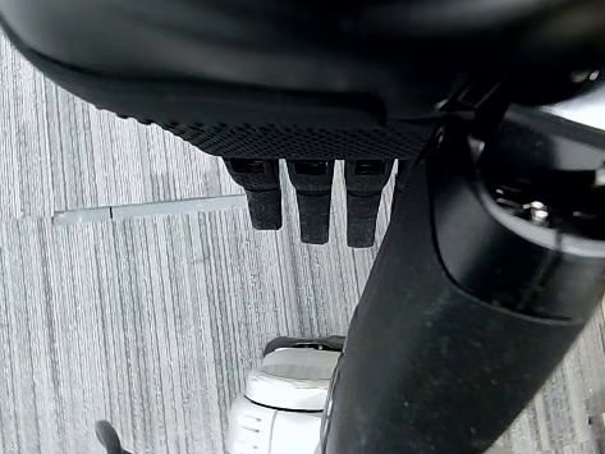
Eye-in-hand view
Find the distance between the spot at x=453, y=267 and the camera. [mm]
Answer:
The spot at x=453, y=267 lies at roughly 59 millimeters from the camera.
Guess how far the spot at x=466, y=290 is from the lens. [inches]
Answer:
In camera coordinates, the spot at x=466, y=290 has a depth of 2 inches.
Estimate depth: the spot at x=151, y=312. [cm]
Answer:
The distance from the camera to the spot at x=151, y=312 is 47 centimeters.
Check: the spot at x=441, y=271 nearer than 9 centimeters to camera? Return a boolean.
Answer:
true
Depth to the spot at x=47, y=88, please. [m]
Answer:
In camera coordinates, the spot at x=47, y=88 has a depth of 0.48 meters.
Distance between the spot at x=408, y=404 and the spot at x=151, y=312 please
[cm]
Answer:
Going straight from the spot at x=408, y=404 to the spot at x=151, y=312 covers 44 centimeters.
